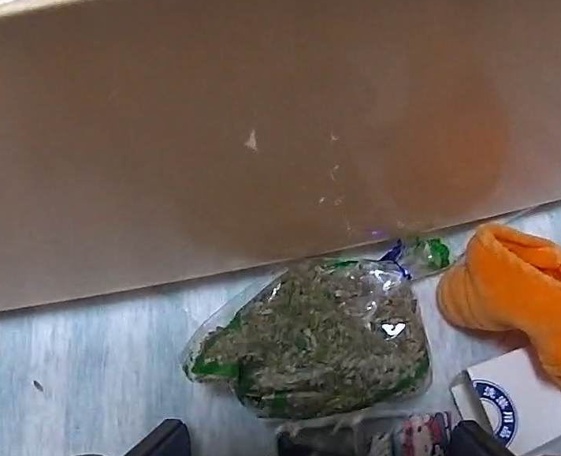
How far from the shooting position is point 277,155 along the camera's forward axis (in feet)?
0.418

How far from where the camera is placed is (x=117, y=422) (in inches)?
6.13

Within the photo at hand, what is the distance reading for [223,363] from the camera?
14.5 cm

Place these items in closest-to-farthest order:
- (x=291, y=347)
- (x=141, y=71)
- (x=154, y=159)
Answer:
(x=141, y=71) → (x=154, y=159) → (x=291, y=347)

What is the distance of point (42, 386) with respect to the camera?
0.158 meters

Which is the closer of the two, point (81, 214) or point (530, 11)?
point (530, 11)

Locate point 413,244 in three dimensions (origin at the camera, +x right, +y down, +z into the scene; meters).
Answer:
(0.043, 0.005, 0.187)

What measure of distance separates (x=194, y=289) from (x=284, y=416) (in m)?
0.055

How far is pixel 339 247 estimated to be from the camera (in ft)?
0.591

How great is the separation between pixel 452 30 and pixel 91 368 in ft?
0.432

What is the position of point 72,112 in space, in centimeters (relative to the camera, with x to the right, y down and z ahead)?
(-3.7, -2.1, 9.8)

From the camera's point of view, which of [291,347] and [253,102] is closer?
[253,102]

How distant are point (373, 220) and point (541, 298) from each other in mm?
53

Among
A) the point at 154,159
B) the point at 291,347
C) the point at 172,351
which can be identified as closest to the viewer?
the point at 154,159

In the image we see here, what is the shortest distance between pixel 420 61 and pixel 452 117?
26 mm

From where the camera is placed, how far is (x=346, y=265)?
0.577 feet

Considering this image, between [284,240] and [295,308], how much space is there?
2.2 centimetres

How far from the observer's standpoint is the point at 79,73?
90mm

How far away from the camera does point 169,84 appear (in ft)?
0.324

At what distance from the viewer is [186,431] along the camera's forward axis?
14.4cm

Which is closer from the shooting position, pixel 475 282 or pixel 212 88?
pixel 212 88

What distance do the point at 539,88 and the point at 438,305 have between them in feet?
0.261

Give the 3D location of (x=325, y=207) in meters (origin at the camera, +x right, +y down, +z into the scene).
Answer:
(0.012, -0.005, 0.155)
